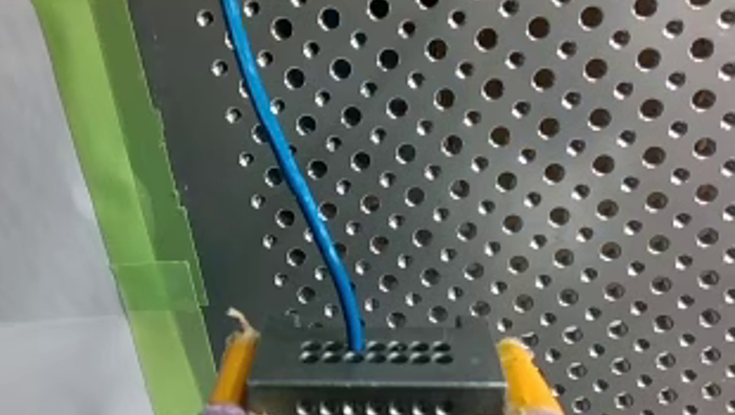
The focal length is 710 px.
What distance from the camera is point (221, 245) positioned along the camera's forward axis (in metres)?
0.33

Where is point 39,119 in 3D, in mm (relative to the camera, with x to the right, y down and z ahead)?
(-143, -38, 315)

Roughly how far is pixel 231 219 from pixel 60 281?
9.1cm

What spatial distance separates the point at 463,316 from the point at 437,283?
20 mm

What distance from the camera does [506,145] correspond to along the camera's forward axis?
0.30m

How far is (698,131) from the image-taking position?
0.29m

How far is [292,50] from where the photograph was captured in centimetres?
29.6

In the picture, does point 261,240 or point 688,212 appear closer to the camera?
point 688,212

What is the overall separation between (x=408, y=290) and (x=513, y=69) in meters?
0.11

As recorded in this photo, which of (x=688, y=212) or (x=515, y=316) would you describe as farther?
(x=515, y=316)

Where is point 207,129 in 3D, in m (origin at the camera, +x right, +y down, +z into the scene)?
(-0.069, -0.034, 0.311)

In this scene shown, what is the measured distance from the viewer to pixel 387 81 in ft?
0.97

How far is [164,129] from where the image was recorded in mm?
312

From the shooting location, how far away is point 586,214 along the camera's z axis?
306 millimetres

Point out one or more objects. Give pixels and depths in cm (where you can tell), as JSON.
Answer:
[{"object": "connector", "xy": [378, 387]}, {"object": "table", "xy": [631, 188], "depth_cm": 30.1}]

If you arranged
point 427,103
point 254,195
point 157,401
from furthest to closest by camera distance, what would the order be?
point 157,401, point 254,195, point 427,103

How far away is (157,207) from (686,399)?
0.856ft

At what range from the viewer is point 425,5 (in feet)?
0.98
